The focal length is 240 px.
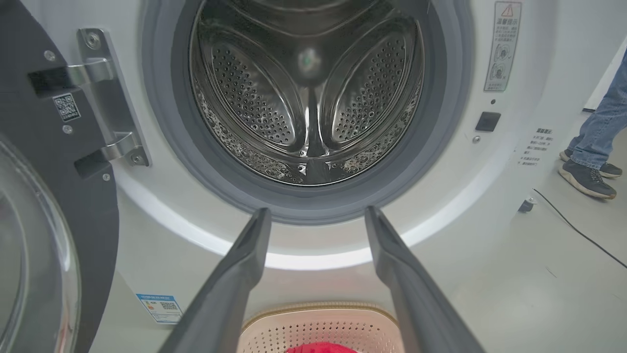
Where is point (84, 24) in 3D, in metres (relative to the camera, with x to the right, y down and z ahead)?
(-0.192, -0.136, 0.183)

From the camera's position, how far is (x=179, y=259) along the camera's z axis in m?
0.324

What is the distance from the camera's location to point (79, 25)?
7.20 inches

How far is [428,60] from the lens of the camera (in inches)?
8.92

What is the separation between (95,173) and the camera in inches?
8.14

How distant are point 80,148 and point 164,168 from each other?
0.244 feet

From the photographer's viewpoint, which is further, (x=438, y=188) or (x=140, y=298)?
(x=140, y=298)

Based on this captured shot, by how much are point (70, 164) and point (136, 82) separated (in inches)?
3.53

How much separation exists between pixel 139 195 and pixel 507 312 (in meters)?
0.833

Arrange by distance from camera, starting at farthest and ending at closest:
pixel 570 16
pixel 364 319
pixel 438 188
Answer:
pixel 364 319, pixel 438 188, pixel 570 16

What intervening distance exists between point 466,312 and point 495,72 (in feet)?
1.908

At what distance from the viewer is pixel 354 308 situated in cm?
38.0

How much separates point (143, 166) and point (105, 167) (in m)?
0.042

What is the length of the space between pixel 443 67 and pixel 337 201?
175mm

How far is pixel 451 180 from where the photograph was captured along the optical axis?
27.6 centimetres

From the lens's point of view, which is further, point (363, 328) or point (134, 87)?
point (363, 328)

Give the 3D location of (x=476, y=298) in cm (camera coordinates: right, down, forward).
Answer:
(42.0, 29.0, 60.9)

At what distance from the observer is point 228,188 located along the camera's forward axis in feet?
0.894

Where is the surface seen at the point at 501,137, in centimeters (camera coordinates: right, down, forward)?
(19.3, -5.2, 24.2)

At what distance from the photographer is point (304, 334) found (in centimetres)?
41.0

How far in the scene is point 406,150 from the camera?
25.5 cm

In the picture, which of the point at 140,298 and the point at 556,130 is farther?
the point at 140,298

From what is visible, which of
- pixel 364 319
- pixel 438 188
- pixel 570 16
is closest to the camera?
pixel 570 16
